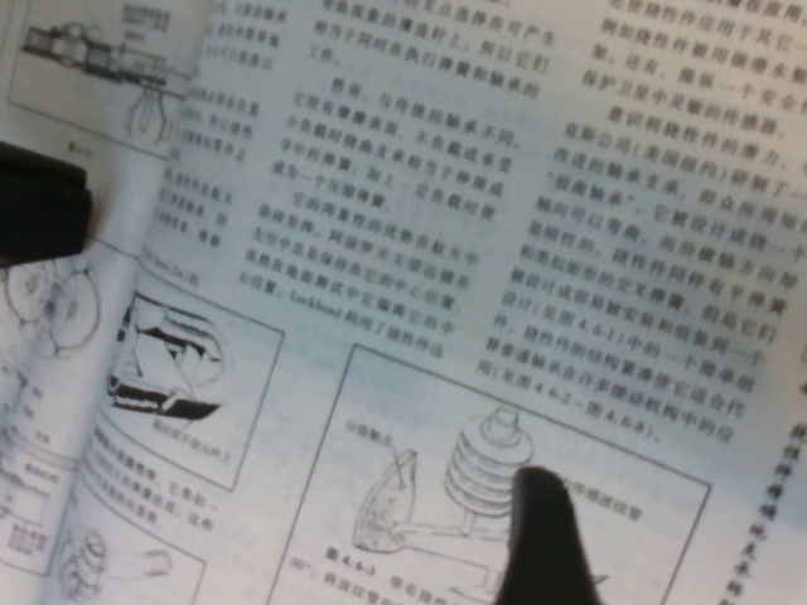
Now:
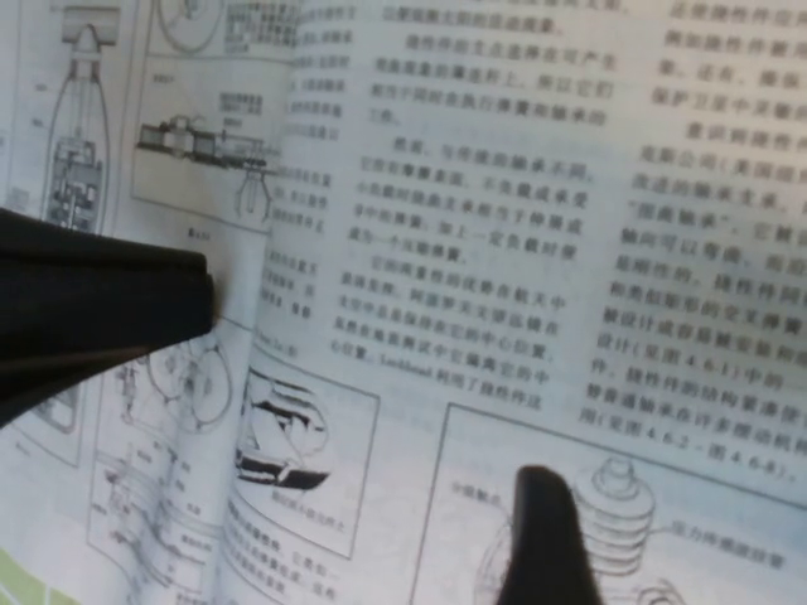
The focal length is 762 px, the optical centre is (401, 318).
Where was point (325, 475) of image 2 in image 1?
[216, 406]
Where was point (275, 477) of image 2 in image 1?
[159, 405]
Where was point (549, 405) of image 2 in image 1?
[450, 354]
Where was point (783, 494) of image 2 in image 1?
[648, 450]
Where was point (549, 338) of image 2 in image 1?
[458, 291]
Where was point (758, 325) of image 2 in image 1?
[645, 298]
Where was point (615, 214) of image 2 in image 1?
[535, 182]
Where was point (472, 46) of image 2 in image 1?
[422, 1]
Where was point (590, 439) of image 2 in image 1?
[484, 389]
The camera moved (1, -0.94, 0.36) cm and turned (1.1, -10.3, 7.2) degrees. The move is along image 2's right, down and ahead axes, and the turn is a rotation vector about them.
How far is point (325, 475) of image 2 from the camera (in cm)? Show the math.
In image 1: (216, 406)
Lens distortion: small
Corrected for the turn = (216, 406) rotated by (-1.1, 10.3, -7.2) degrees = (369, 432)
Parallax in x = 369 - 325 = 44 px
Pixels from centre = 369 - 401 = -32 px
Depth = (focal length * move right - pixels from centre * move ahead) / parallax = (762 * 1 - (-32) * 0.36) / 44 = (762 - (-11.52)) / 44 = 773.52 / 44 = 17.6 cm
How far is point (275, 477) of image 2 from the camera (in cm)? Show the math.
In image 1: (159, 405)
Lens distortion: small
Corrected for the turn = (159, 405) rotated by (-1.1, 10.3, -7.2) degrees = (315, 436)
Parallax in y = 436 - 477 = -41 px
Pixels from centre = 436 - 318 = 118 px
Depth = (focal length * move down - pixels from centre * move ahead) / parallax = (762 * (-0.94) - 118 * 0.36) / (-41) = (-716.28 - 42.48) / (-41) = -758.76 / (-41) = 18.5 cm
